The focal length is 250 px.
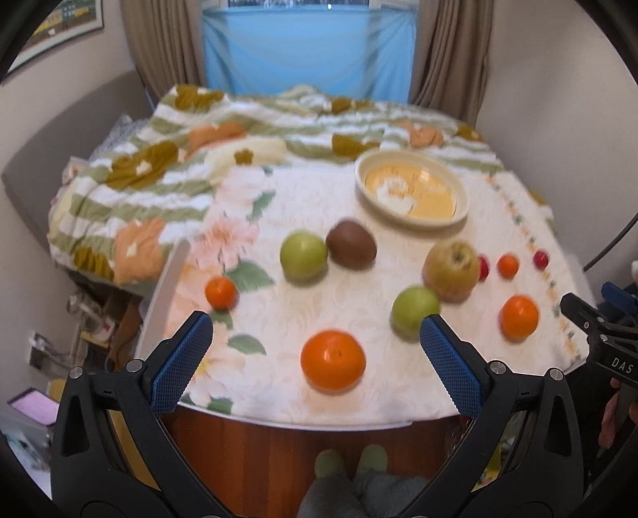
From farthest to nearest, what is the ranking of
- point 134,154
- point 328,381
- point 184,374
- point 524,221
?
point 134,154 > point 524,221 > point 328,381 > point 184,374

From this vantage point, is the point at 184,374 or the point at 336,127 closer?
the point at 184,374

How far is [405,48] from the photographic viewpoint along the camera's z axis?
110.1 cm

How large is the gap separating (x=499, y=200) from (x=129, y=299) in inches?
46.74

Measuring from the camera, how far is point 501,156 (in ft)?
3.238

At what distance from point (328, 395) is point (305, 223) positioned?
230 mm

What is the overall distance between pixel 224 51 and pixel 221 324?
1.639 meters

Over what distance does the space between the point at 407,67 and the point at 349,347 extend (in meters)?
1.682

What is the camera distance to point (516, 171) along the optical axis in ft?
2.895

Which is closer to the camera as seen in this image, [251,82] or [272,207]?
[272,207]

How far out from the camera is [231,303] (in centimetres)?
26.0

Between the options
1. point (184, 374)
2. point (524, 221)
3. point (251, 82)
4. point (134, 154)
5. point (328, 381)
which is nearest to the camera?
point (184, 374)

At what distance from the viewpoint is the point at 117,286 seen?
0.566 m

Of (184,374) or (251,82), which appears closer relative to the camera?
(184,374)

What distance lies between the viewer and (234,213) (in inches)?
14.33

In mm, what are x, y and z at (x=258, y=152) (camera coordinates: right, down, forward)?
(-197, -301, 760)

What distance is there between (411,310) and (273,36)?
1611 millimetres

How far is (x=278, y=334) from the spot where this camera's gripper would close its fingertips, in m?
0.141

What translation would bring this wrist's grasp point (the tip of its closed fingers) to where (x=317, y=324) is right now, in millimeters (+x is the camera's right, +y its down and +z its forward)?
(0, 53, 126)

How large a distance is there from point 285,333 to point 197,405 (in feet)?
0.407

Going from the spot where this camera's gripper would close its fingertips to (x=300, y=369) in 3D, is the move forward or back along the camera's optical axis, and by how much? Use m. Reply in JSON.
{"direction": "forward", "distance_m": 0.095}

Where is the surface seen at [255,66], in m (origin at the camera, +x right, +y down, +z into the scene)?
(-0.393, -1.124, 1.223)

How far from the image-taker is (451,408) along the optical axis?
0.186m

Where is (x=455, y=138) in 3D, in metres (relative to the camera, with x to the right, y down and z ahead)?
(0.644, -0.493, 0.944)

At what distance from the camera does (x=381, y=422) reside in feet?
0.600

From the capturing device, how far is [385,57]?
3.850ft

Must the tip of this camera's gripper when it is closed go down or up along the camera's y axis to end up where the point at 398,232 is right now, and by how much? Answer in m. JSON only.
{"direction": "up", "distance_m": 0.052}
